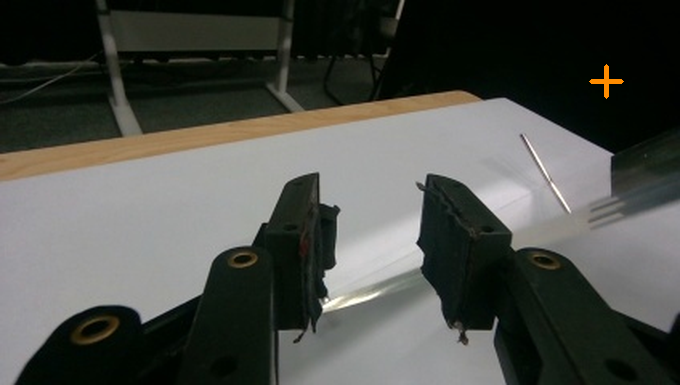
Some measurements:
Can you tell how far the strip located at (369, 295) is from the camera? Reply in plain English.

The depth at the strip located at (369, 295) is 23.2 centimeters.

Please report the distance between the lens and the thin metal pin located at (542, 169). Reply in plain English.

The camera is separated from the thin metal pin located at (542, 169) by 43.1 centimeters.

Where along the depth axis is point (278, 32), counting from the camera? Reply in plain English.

The distance from the camera to point (278, 32) is 172.5 centimeters.

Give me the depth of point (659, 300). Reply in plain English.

From the viewpoint of this photo, point (659, 300) is 28.5 centimeters away.

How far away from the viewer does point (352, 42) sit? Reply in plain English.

Along the camera's viewing axis, point (352, 42) is 171.9 centimeters out.

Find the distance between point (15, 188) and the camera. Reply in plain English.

From the lens, point (15, 188) is about 24.4 centimeters away.

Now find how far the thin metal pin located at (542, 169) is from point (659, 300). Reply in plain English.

Taking depth into account, point (659, 300) and the thin metal pin located at (542, 169) are 18.8 centimeters apart.

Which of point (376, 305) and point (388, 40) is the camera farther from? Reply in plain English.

In this photo, of point (376, 305) and point (388, 40), the more distant one is point (388, 40).

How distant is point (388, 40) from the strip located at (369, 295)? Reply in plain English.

From the strip located at (369, 295) to point (388, 40) it is 161.9 centimeters.

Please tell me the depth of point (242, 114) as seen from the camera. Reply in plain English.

Judging by eye, point (242, 114) is 167.1 centimeters from the camera.

